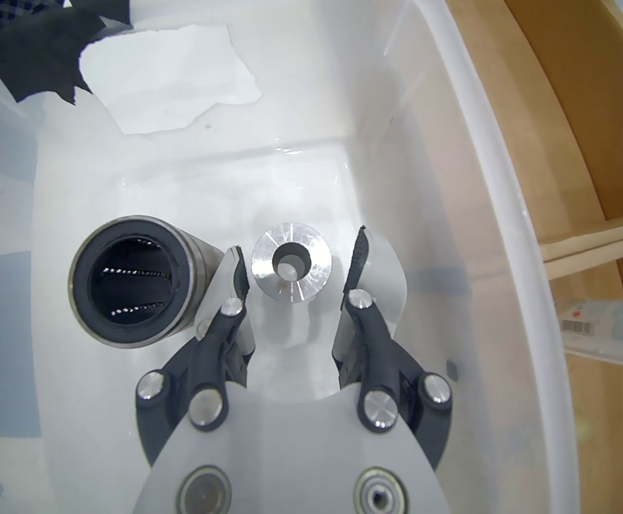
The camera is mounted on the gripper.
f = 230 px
I need the depth offset of the black-lined bearing seen at (132, 281) relative to the point at (541, 349), please. I need it in centimetres. Return JSON.
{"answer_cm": 4.3}
Distance of the point at (288, 309) from the lens (centimetres)? Return JSON.
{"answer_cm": 15.7}
Please tell me whether the point at (124, 53) or the point at (395, 211) is farther from the camera. Return JSON.
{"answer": "point at (395, 211)"}
Is the distance from the camera to the silver sleeve seen at (315, 258) smaller than the distance from the camera to the point at (239, 145)? Return JSON.
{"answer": true}
i need the depth for the point at (374, 62)
I need it in centimetres. Return JSON.
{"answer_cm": 11.0}
how far away is the point at (99, 254) from the camera in this shot
I need it in centimetres. Return JSON.
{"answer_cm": 8.9}
